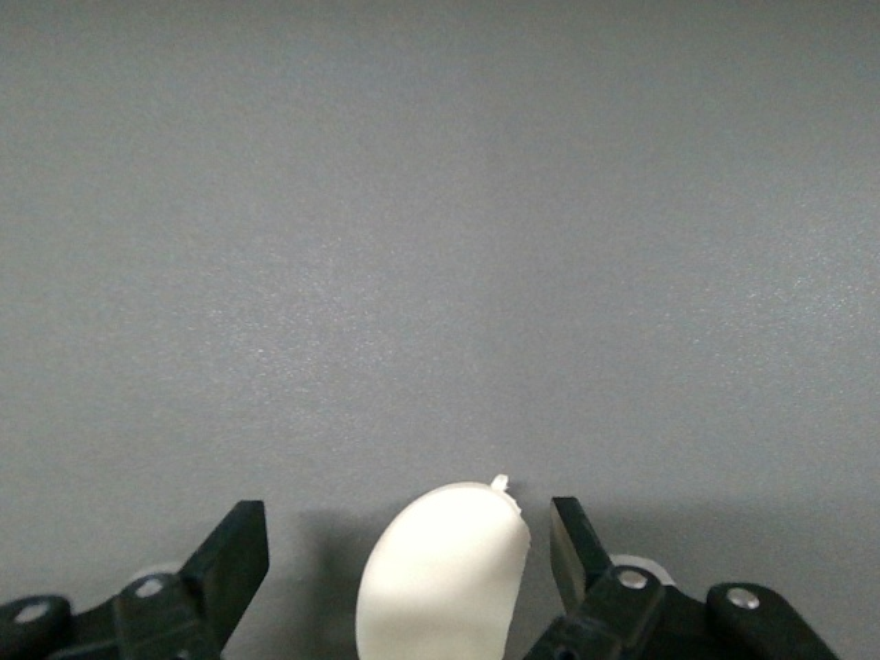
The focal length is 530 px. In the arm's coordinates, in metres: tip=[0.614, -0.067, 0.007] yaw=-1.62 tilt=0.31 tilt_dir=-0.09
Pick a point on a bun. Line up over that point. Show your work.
Bun: pixel (443, 574)
Going straight down, the gripper lands at: (410, 537)
Offset right in the picture ≈ 0.010 m
Offset up in the picture ≈ -0.007 m
Picture right, in the arm's axes = (cos(yaw), sin(yaw)) = (cos(-1.62), sin(-1.62)) = (-0.049, -0.999)
Picture up, in the arm's axes = (-sin(yaw), cos(yaw)) = (0.999, -0.049)
Move = offset right · picture right + offset up · picture up = 0.010 · (-0.049, -0.999) + (-0.007) · (0.999, -0.049) = (-0.007, -0.010) m
Target = tip + move = (0.614, -0.067) + (-0.007, -0.010) = (0.607, -0.077) m
Length of the move = √((-0.007)² + (-0.010)²) = 0.012 m
Lined up before moving (within 0.02 m)? 0.012 < 0.02, so yes
